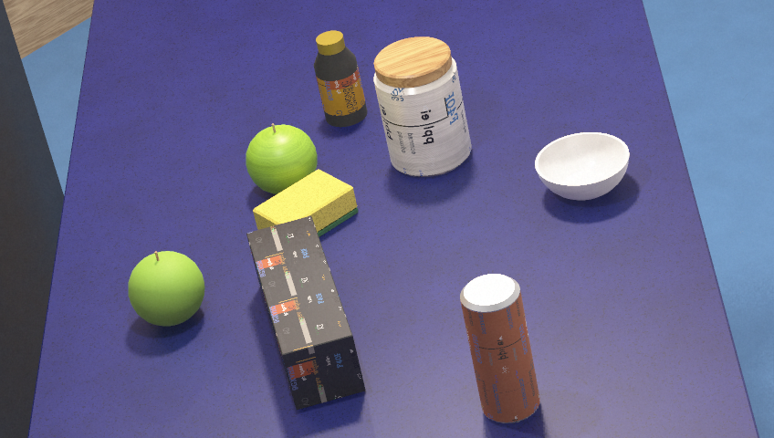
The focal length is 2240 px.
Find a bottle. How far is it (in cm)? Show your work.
Pixel: (339, 81)
Opposite edges: (327, 31), (348, 125)
Apparent span = sqrt((348 - 327)**2 + (125 - 31)**2) = 96 px
Actual span ~ 10.8 cm
Depth = focal length * actual span / apparent span = 2240 * 10.8 / 96 = 252.0 cm
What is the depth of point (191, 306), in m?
2.192
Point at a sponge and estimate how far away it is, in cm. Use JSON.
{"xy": [309, 201], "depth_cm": 229.9}
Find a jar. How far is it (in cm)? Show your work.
Pixel: (422, 107)
Opposite edges: (408, 39), (435, 176)
Apparent span = sqrt((435 - 408)**2 + (176 - 39)**2) = 140 px
Actual span ~ 14.6 cm
Depth = focal length * actual span / apparent span = 2240 * 14.6 / 140 = 233.6 cm
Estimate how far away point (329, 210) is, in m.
2.296
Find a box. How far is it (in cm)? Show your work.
Pixel: (306, 313)
Opposite edges: (271, 322), (340, 301)
Apparent span = sqrt((340 - 271)**2 + (322 - 301)**2) = 72 px
Actual span ~ 6.7 cm
Depth = focal length * actual span / apparent span = 2240 * 6.7 / 72 = 208.4 cm
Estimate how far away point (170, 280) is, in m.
2.178
